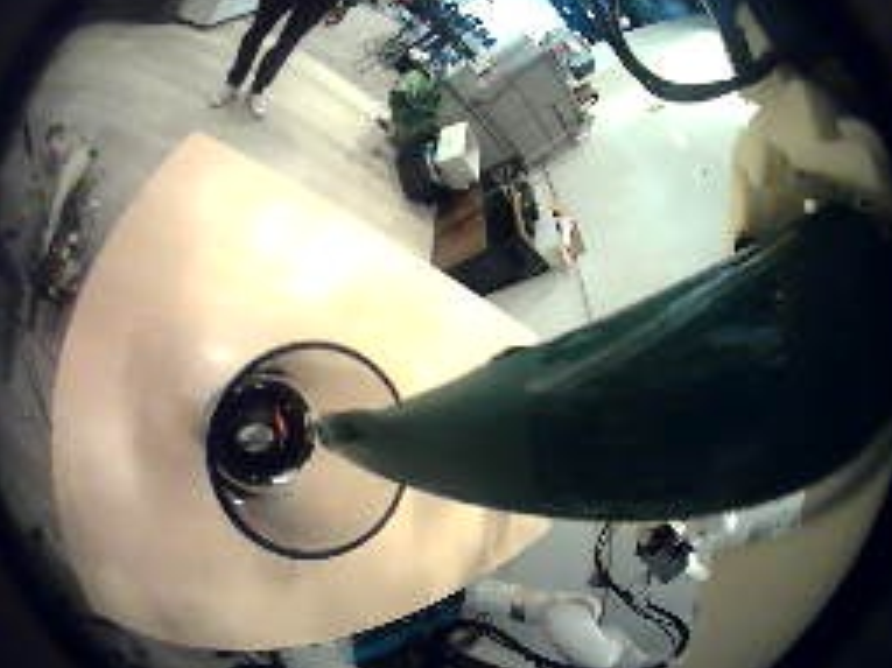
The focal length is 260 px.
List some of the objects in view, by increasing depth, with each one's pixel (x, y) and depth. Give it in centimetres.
- white box: [456, 155]; 153.3 cm
- grey cabinet: [526, 106]; 155.0 cm

